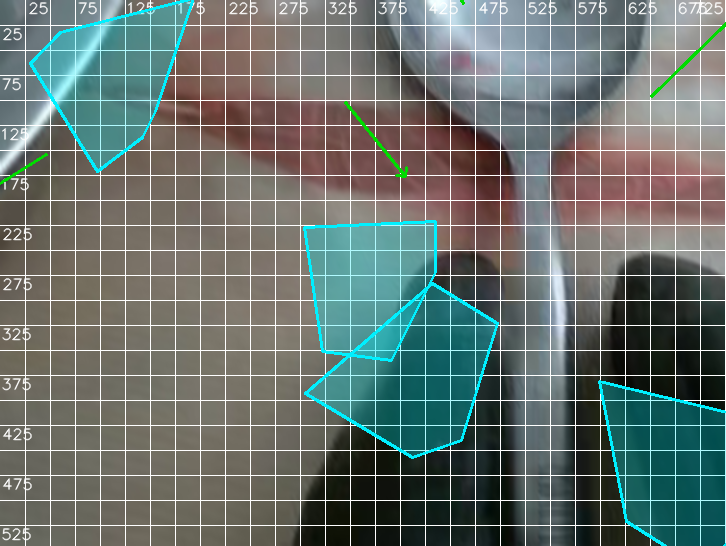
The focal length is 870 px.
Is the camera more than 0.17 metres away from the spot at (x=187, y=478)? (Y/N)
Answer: N
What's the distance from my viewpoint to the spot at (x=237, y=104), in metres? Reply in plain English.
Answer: 0.124 metres or so.
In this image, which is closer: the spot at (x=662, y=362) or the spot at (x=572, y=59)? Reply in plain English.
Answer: Pretty sure it's the spot at (x=662, y=362).
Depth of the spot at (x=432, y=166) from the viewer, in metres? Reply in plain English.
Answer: Approximately 0.109 metres.
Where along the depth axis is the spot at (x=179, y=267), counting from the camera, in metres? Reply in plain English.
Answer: Its depth is about 0.109 metres.
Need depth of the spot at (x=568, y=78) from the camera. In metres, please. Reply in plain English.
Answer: Somewhere near 0.115 metres.
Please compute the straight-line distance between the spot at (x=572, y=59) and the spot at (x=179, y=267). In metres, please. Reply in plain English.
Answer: That's roughly 0.059 metres.
